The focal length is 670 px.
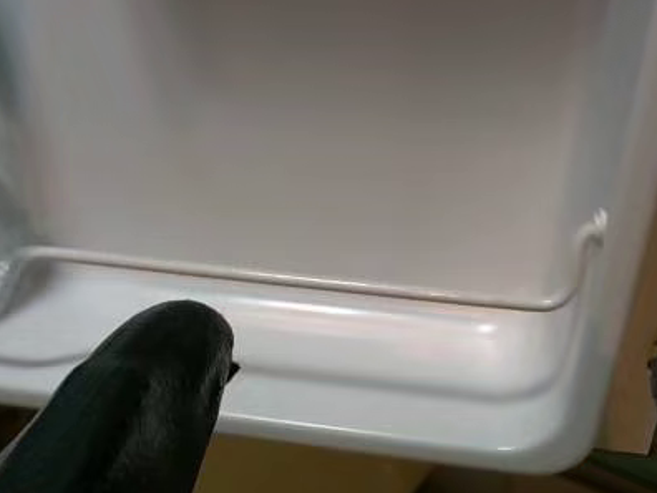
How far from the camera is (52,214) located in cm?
29.3

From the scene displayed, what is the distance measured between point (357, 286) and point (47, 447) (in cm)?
20.0

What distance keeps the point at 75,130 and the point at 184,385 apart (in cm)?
22.5

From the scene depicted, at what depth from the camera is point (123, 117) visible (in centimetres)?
27.7

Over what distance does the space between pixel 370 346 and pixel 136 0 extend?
153mm

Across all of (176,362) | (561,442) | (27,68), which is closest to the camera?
(176,362)

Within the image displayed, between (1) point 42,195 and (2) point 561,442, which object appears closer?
(2) point 561,442

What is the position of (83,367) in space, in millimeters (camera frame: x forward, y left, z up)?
(78, 28, -14)

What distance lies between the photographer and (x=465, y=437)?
0.207 metres

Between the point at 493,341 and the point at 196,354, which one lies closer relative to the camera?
the point at 196,354

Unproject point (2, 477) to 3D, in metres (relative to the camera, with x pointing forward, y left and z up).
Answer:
(0.063, 0.029, -0.021)

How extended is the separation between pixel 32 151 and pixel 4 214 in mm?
28

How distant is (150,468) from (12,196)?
0.241 metres

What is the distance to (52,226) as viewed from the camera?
0.297 meters

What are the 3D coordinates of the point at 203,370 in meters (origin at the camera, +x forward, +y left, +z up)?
(0.090, 0.016, -0.016)

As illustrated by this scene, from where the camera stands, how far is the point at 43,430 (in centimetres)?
6.8

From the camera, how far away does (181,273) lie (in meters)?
0.288

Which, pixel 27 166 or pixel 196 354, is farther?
pixel 27 166

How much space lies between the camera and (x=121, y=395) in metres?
0.072

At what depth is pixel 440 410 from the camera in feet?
0.711

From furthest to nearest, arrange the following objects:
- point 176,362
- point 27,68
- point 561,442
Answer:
point 27,68 → point 561,442 → point 176,362

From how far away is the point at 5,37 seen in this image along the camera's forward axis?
0.881ft
